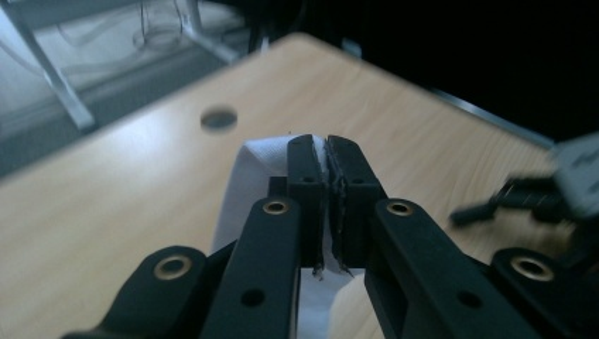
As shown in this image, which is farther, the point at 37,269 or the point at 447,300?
the point at 37,269

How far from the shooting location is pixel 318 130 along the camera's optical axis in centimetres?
40.8

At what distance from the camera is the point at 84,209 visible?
31.4 cm

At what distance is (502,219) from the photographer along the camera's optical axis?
12.96 inches

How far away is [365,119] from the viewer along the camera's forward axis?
42.6cm

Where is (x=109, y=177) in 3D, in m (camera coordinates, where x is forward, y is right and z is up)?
(0.342, -0.213, -0.008)

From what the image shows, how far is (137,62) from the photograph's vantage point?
1590mm

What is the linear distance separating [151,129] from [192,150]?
0.070 meters

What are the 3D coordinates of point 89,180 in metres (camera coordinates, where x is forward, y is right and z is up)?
(0.339, -0.234, -0.011)

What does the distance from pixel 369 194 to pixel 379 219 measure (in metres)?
0.012

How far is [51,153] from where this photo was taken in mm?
1162

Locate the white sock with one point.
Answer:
[256, 175]

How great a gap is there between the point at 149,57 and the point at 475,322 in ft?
6.211

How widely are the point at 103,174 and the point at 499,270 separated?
0.386 meters

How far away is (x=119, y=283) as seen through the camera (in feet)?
0.880

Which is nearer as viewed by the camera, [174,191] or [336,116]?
[174,191]

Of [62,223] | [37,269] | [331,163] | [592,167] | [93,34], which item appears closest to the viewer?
[331,163]

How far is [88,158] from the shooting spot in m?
0.359
